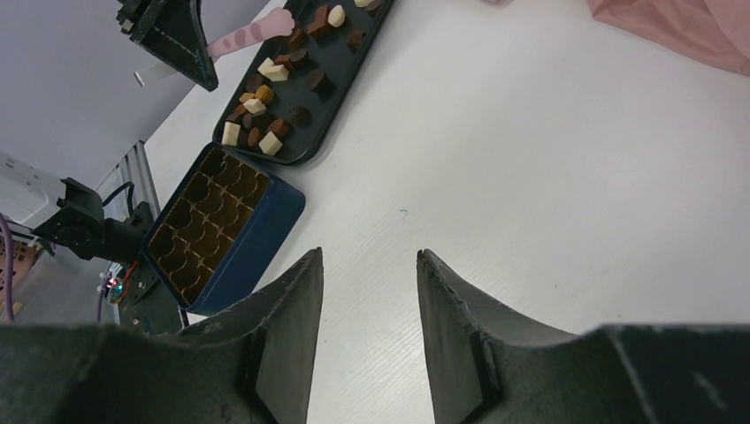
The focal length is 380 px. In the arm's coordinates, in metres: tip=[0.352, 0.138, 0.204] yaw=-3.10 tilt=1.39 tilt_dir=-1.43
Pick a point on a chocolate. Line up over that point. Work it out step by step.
Chocolate: at (301, 117)
Where the gripper would land: (491, 333)
Gap right in the picture ≈ -0.216 m
Gap up in the picture ≈ 0.311 m
Picture right, in the arm's axes = (cos(yaw), sin(yaw)) = (cos(-3.10), sin(-3.10)) = (-0.999, -0.042)
Picture up, in the arm's axes = (-sin(yaw), cos(yaw)) = (0.042, -0.999)
Move = gap right · picture right + gap up · picture up = -0.216 · (-0.999, -0.042) + 0.311 · (0.042, -0.999) = (0.229, -0.302) m
New position = tip + move = (0.352, 0.138) + (0.229, -0.302) = (0.581, -0.164) m
Length of the move = √(0.229² + (-0.302)²) = 0.379 m
Lined up before moving (within 0.02 m)? 0.379 ≥ 0.02, so no
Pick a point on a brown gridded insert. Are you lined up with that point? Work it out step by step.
Brown gridded insert: at (217, 202)
Where the gripper would land: (491, 333)
Gap right in the picture ≈ -0.328 m
Gap up in the picture ≈ 0.195 m
Picture right, in the arm's axes = (cos(yaw), sin(yaw)) = (cos(-3.10), sin(-3.10)) = (-0.999, -0.042)
Picture up, in the arm's axes = (-sin(yaw), cos(yaw)) = (0.042, -0.999)
Move = gap right · picture right + gap up · picture up = -0.328 · (-0.999, -0.042) + 0.195 · (0.042, -0.999) = (0.336, -0.181) m
New position = tip + move = (0.352, 0.138) + (0.336, -0.181) = (0.688, -0.043) m
Length of the move = √(0.336² + (-0.181)²) = 0.382 m
Lined up (within 0.02 m)? 0.382 ≥ 0.02, so no
